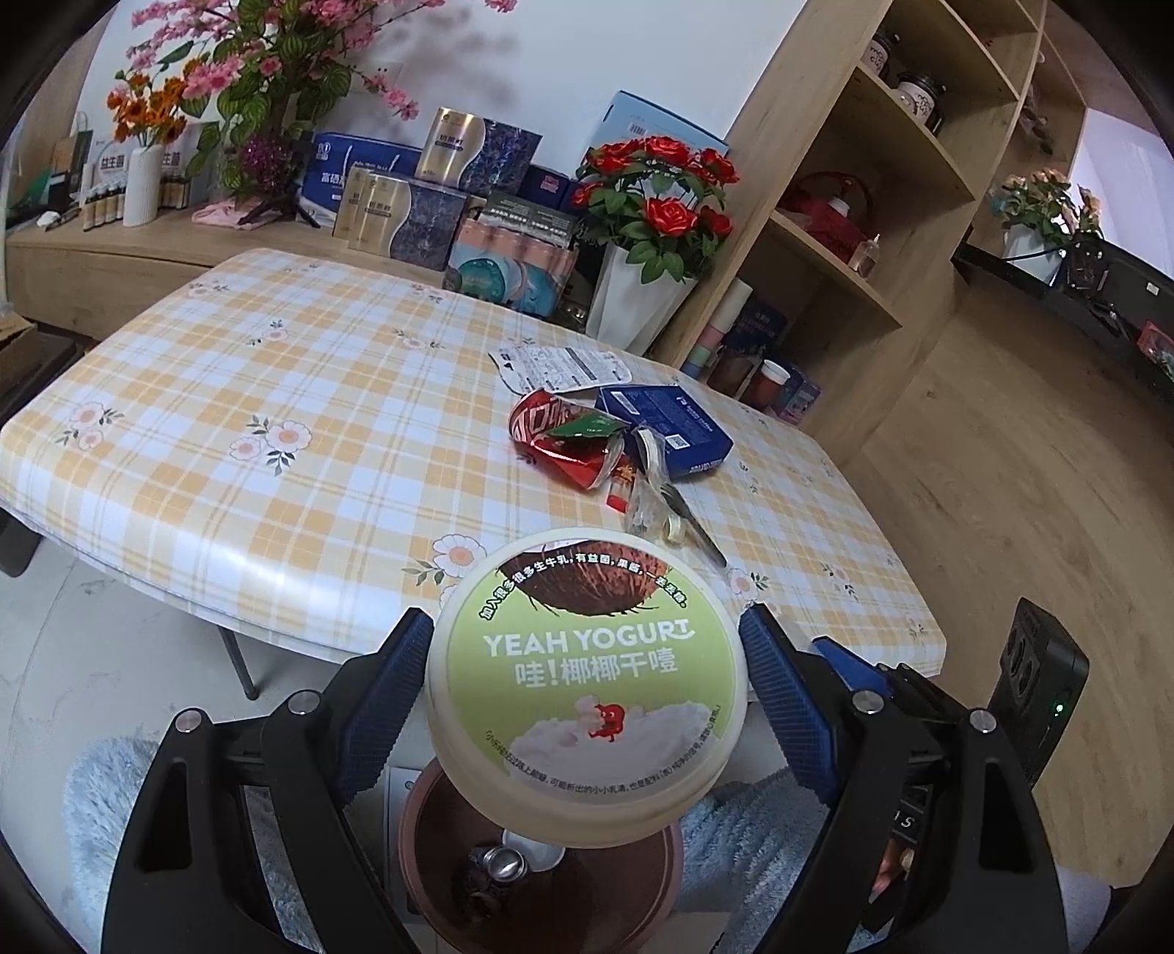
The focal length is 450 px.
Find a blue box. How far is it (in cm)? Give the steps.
Position in the image: (698, 445)
Edge pixels: (626, 385), (712, 468)
Span in pixels = √((712 − 626)² + (468 − 385)²) = 120 px
Real span ≈ 14.0 cm
Distance from the camera = focal length × real span ÷ span in pixels = 450 × 14.0 ÷ 120 = 52.5 cm
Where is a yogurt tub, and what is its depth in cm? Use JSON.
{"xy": [585, 684], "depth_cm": 9.9}
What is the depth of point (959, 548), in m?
0.640
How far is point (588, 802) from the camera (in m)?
0.081
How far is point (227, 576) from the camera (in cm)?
21.1
